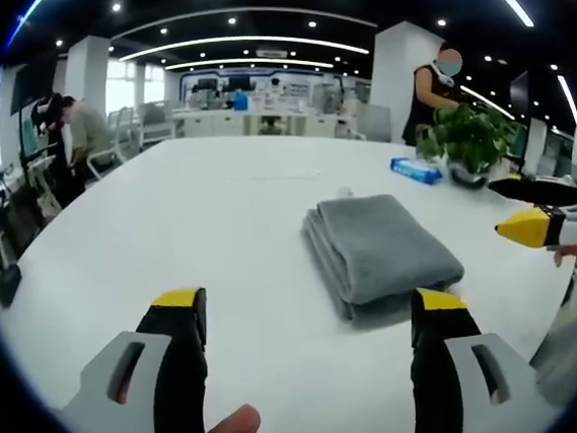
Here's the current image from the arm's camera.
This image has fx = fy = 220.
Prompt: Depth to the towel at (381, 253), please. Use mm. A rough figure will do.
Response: around 225 millimetres

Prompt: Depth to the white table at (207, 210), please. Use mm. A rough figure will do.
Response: around 386 millimetres

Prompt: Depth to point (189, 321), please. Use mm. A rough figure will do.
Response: around 77 millimetres

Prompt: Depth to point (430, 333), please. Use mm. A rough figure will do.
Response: around 66 millimetres

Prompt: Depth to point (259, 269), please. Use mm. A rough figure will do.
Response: around 263 millimetres

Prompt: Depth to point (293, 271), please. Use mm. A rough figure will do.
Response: around 260 millimetres

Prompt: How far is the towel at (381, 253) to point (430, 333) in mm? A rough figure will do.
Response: around 167 millimetres

